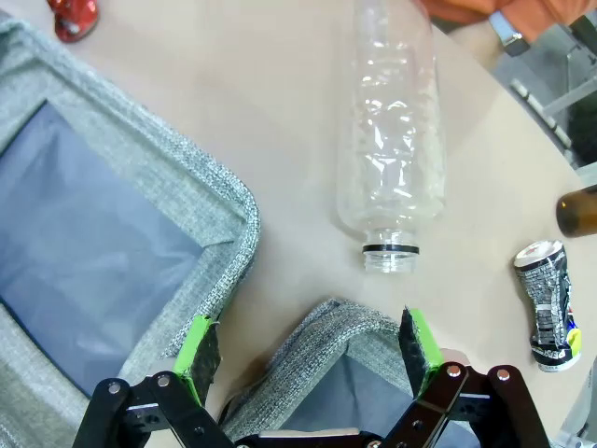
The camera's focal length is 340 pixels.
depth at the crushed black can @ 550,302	253 mm
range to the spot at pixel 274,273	263 mm
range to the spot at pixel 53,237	233 mm
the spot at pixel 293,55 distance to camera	293 mm
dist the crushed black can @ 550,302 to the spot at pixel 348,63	303 mm
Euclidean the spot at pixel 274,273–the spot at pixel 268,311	30 mm
